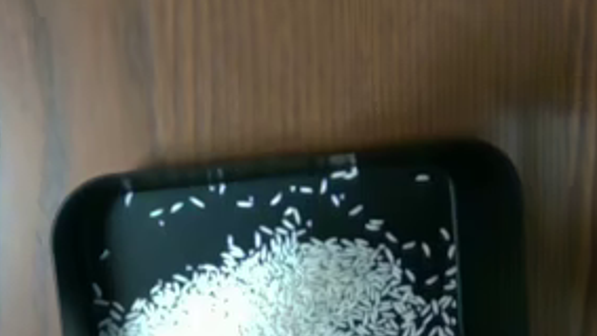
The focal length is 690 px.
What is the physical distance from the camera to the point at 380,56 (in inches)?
12.45

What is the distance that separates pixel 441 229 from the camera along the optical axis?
1.059ft

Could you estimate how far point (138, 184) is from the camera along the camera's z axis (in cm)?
28.7

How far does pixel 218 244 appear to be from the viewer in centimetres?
29.9

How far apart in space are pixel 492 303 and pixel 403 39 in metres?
0.12

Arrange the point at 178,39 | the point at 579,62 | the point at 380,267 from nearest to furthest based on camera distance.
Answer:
the point at 178,39 → the point at 380,267 → the point at 579,62

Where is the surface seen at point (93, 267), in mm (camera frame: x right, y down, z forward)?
(-89, 43, 287)

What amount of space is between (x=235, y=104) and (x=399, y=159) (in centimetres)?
7.7

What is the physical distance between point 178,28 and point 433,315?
0.569ft

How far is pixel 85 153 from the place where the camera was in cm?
28.7

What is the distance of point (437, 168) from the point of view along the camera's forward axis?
31.9 cm

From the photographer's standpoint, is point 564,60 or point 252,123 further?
point 564,60

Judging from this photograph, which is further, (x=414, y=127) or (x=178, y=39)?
(x=414, y=127)

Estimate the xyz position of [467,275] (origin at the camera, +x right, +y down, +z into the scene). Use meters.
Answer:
(0.076, 0.050, 0.324)

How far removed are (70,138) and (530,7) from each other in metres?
0.21

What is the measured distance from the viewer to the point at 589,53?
13.37 inches

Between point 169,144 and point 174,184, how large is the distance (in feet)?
0.06

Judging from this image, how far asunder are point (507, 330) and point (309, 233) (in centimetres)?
9.7

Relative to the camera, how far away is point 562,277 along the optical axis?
339mm

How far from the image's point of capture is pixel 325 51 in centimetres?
31.0

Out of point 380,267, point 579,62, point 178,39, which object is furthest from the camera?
point 579,62

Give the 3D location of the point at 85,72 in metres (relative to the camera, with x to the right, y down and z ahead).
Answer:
(-0.091, -0.040, 0.286)

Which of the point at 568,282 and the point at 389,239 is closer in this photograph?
the point at 389,239
